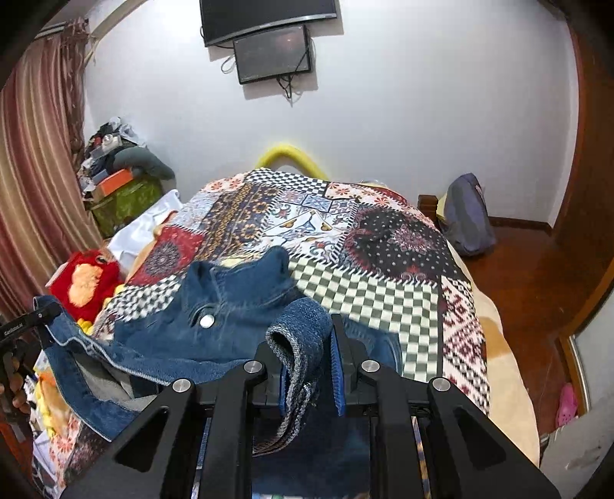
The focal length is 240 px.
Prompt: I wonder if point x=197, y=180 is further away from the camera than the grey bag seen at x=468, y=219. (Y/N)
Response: Y.

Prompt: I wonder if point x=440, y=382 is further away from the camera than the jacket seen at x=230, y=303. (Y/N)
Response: N.

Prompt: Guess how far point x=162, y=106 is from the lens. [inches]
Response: 44.5

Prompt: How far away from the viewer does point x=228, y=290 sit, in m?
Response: 0.333

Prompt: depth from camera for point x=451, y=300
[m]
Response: 0.322

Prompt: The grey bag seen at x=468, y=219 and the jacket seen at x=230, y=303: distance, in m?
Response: 1.321

